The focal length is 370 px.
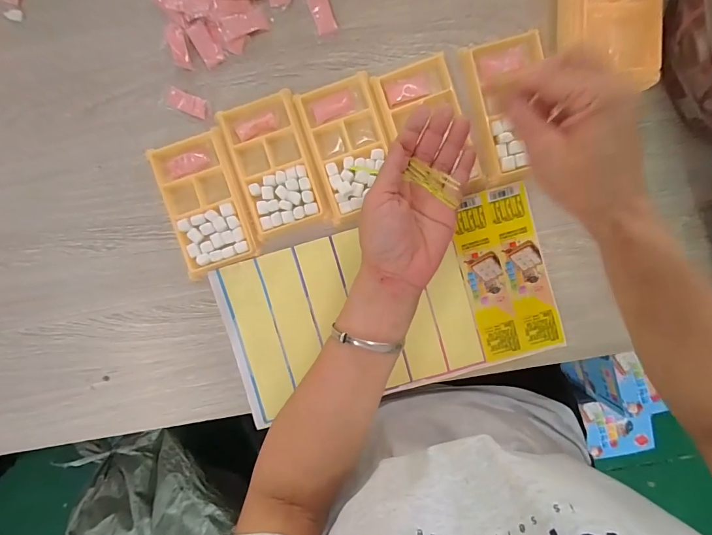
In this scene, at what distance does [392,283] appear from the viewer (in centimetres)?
28.2

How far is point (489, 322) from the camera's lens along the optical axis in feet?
1.242

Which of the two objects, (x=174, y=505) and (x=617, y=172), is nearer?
(x=617, y=172)

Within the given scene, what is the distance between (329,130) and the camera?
368mm

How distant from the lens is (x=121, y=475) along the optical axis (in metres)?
0.807

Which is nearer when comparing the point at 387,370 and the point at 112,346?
the point at 387,370

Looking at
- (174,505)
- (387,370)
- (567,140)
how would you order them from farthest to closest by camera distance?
(174,505)
(387,370)
(567,140)

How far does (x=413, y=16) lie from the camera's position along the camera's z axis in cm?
37.1

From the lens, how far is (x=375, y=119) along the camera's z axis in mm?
366

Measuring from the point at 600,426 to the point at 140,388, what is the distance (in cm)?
101.2

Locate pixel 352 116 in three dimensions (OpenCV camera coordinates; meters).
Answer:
(-0.004, -0.152, 0.368)

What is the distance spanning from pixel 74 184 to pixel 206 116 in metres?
0.168

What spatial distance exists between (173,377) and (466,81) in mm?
430

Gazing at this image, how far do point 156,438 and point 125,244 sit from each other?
2.008ft

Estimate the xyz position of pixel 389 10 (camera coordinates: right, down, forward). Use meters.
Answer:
(0.034, -0.260, 0.371)

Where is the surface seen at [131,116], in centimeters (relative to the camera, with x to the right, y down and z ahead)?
(-23.3, -15.7, 38.1)

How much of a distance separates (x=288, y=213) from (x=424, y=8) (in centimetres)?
24.9

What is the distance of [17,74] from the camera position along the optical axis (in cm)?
38.2

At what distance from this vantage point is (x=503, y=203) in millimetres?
372

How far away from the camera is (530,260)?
1.234 ft

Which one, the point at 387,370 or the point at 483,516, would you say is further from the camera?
the point at 387,370

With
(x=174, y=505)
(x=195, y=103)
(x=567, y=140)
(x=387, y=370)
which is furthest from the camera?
(x=174, y=505)

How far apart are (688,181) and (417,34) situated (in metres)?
0.312
